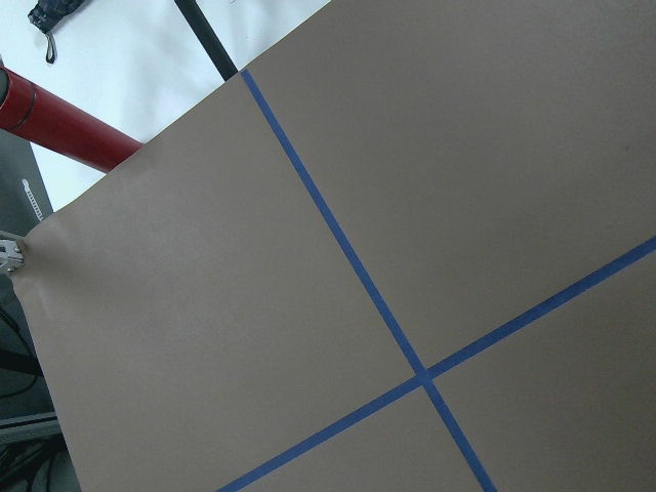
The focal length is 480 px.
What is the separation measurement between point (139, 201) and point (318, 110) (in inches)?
9.59

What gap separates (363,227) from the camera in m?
0.481

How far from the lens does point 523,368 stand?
412 millimetres

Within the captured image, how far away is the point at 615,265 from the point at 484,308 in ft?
0.371

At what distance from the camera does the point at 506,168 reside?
17.56 inches

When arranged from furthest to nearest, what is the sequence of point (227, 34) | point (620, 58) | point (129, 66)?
point (129, 66), point (227, 34), point (620, 58)

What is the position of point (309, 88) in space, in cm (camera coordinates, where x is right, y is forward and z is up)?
(-2.2, 53.0, 17.8)

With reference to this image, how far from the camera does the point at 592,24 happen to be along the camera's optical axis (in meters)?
0.444

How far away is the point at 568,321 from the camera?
40.7cm

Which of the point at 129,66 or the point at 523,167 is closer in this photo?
the point at 523,167

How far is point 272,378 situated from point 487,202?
0.273 m

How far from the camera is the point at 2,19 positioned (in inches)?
34.81

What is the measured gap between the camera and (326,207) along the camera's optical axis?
1.634 ft

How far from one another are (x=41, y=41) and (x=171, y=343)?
657mm

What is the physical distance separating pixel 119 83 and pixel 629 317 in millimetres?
756

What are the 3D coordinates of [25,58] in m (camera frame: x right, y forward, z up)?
(-0.542, 0.846, 0.339)

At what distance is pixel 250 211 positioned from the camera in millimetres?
526

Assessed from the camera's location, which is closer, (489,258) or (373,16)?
(489,258)

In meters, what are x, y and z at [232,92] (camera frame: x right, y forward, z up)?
(-0.113, 0.562, 0.184)

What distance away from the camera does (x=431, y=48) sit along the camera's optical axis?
0.492 metres

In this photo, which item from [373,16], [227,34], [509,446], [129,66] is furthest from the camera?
[129,66]

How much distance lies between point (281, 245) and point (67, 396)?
0.317m
